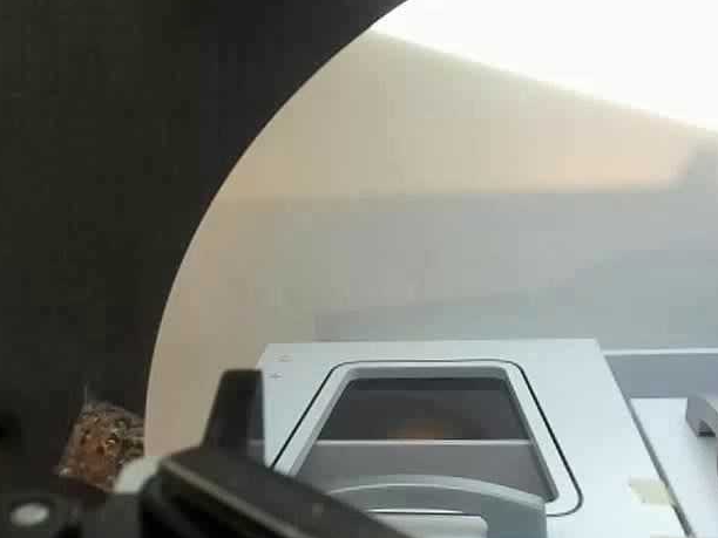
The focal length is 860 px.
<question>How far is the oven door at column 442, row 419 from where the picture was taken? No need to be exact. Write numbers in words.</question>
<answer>Five hundred seventy-four millimetres.</answer>
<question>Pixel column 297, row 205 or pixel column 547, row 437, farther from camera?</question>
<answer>Pixel column 297, row 205.</answer>
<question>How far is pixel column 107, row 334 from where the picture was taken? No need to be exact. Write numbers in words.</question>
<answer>One thousand six hundred six millimetres.</answer>
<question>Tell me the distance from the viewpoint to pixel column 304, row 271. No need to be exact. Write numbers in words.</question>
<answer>Seven hundred thirty-three millimetres.</answer>
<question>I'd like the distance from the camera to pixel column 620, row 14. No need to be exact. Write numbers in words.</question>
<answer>Six hundred fifty-three millimetres.</answer>
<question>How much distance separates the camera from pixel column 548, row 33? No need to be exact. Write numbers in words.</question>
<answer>Six hundred sixty-three millimetres.</answer>
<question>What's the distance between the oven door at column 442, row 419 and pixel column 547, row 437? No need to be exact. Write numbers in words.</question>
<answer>Eighty-nine millimetres.</answer>
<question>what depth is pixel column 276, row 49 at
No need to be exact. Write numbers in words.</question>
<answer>One thousand four hundred seventeen millimetres.</answer>
